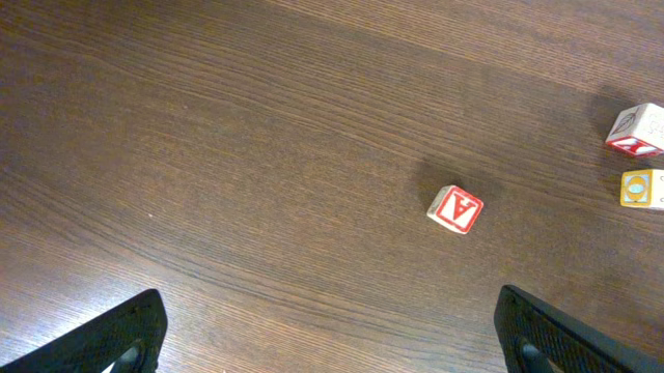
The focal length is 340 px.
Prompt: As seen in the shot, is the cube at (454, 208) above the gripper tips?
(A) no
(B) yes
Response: (B) yes

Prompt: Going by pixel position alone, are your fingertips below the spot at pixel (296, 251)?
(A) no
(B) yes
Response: (B) yes

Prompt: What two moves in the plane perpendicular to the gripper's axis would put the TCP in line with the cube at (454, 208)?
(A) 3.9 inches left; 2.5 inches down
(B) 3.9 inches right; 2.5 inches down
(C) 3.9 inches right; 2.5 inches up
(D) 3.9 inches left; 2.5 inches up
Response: (B) 3.9 inches right; 2.5 inches down

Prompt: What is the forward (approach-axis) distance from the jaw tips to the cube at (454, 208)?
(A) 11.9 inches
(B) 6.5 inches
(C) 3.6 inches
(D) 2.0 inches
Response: (B) 6.5 inches

